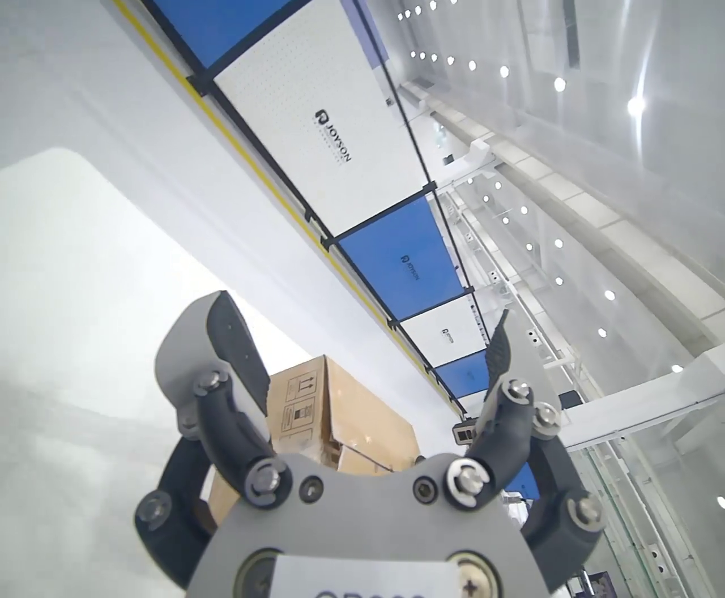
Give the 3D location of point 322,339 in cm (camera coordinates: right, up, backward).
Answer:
(-34.8, -29.5, -199.0)

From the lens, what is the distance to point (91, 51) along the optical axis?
1.075 metres

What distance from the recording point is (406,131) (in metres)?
2.070

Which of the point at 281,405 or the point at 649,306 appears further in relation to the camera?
the point at 649,306

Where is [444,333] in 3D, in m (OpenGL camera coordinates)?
(1.095, -0.505, -3.964)

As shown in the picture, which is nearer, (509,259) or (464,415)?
(464,415)

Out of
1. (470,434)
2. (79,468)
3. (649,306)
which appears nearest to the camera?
(79,468)

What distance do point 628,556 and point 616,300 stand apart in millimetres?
7897

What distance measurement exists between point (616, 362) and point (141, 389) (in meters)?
10.952

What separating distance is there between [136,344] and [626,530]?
503.82 inches

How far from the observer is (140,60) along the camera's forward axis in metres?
1.349

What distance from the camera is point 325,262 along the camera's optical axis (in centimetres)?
260.9

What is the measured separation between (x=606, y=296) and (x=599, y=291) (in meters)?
0.253

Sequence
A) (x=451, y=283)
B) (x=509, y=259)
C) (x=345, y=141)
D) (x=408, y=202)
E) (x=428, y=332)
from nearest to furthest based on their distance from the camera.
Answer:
1. (x=345, y=141)
2. (x=408, y=202)
3. (x=451, y=283)
4. (x=428, y=332)
5. (x=509, y=259)

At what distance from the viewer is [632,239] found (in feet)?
24.106

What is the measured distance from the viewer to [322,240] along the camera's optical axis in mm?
2696

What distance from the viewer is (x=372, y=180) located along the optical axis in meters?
2.318

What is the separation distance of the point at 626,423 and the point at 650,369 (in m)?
2.557

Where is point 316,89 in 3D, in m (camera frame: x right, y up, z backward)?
(-0.377, 1.475, -1.840)

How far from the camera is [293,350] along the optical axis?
58.2 cm

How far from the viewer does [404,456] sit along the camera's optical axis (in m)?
0.444

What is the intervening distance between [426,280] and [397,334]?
1.054 m

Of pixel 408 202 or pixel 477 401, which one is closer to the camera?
pixel 408 202
